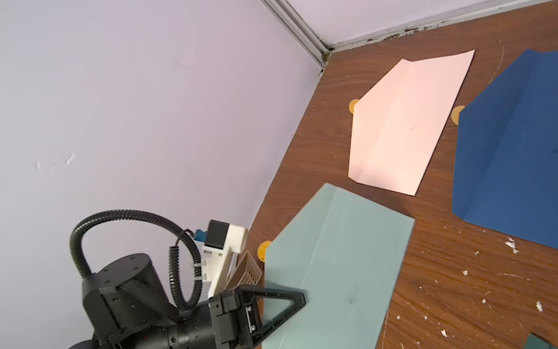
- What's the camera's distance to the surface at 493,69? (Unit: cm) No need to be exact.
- about 44 cm
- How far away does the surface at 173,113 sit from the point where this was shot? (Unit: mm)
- about 659 mm
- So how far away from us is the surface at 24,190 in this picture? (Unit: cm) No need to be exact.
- about 54 cm
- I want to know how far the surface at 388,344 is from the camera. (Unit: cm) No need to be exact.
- about 37 cm
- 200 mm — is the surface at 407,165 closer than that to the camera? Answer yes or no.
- no
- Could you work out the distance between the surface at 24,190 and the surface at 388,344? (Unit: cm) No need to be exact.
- about 62 cm
